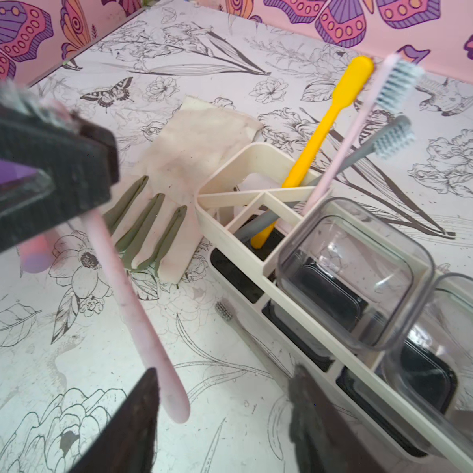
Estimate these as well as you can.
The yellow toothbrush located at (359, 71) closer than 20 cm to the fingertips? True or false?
true

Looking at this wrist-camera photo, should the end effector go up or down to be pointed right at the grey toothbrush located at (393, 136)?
Head up to aim at the grey toothbrush located at (393, 136).

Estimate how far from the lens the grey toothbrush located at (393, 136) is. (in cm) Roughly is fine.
Somewhere near 15 cm.

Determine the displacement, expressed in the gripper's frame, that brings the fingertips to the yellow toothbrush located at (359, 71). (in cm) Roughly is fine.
Measured from the fingertips in the gripper's own frame, the yellow toothbrush located at (359, 71) lies 7 cm right, 10 cm up and 10 cm forward.

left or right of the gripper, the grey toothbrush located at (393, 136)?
Right, judging by the image.

